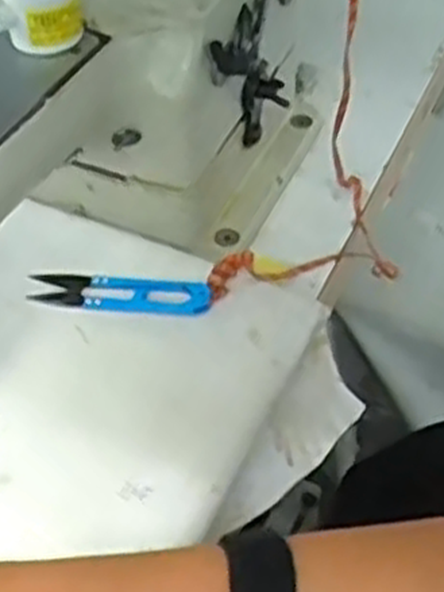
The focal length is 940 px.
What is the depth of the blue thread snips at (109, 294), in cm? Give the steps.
Edges: (28, 295), (210, 306)
True size ≈ 10.1 cm
Size in the image = sqrt((210 - 28)^2 + (306 - 295)^2) = 182 px
Distance from the camera = focal length * true size / size in the image = 940 * 10.1 / 182 = 52.2 cm
